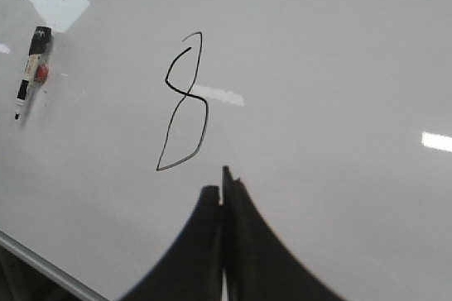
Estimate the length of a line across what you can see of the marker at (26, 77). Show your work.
Real size ~ 12.5 cm
Endpoints: (15, 107), (46, 26)
Size in pixels = sqrt((46 - 15)**2 + (107 - 26)**2) = 87 px
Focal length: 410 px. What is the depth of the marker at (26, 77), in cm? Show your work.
Distance = focal length * real size / size in pixels = 410 * 12.5 / 87 = 58.9 cm
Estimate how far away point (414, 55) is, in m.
0.365
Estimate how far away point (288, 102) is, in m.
0.414
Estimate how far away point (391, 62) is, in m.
0.373
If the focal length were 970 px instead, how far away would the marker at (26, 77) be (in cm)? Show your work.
Distance = focal length * real size / size in pixels = 970 * 12.5 / 87 = 139.4 cm
